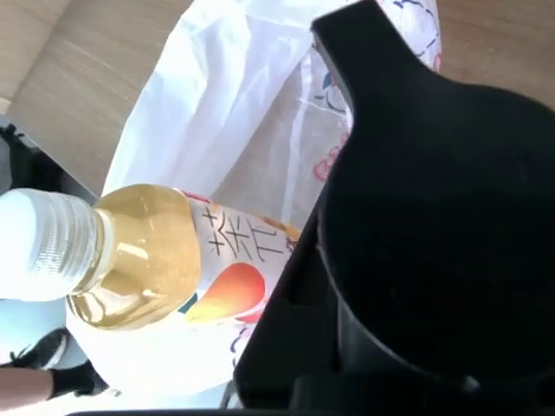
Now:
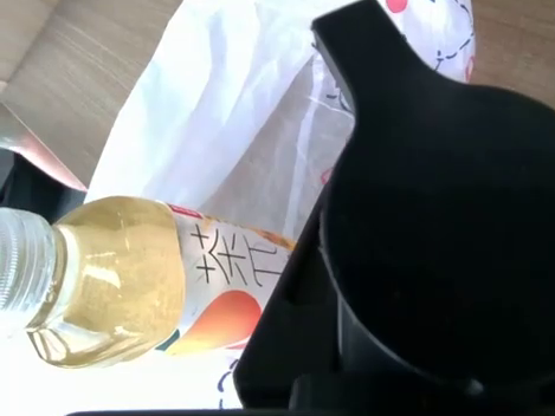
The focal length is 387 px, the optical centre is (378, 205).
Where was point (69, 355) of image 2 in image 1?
[104, 316]
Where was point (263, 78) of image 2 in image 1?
[256, 83]
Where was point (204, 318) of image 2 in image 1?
[217, 284]
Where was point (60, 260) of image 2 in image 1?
[100, 236]
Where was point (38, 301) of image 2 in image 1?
[83, 269]
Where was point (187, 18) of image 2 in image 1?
[186, 32]
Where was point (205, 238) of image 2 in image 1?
[214, 218]
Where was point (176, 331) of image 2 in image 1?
[195, 294]
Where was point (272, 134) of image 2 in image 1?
[267, 134]
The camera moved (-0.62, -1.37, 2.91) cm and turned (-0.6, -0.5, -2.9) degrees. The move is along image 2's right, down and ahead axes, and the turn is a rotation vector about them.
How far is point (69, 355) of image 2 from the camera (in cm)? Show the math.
Match in image 1: (104, 316)
Lens distortion: small
With the camera's turn undone = (104, 316) rotated by (0.6, 0.5, 2.9) degrees = (105, 297)
Disparity in y = 297 - 355 = -58 px
Pixels from centre = 297 - 205 = 92 px
Depth = (focal length · move down - pixels from centre · move ahead) / disparity = (387 · (-1.37) - 92 · 2.91) / (-58) = (-530.19 - 267.72) / (-58) = -797.91 / (-58) = 13.8 cm
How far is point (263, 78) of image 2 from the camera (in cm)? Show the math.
Match in image 1: (256, 83)
Lens distortion: small
With the camera's turn undone = (256, 83) rotated by (0.6, 0.5, 2.9) degrees = (266, 73)
Disparity in y = 73 - 78 = -5 px, too small to triangulate
Depth ≈ 29.7 cm
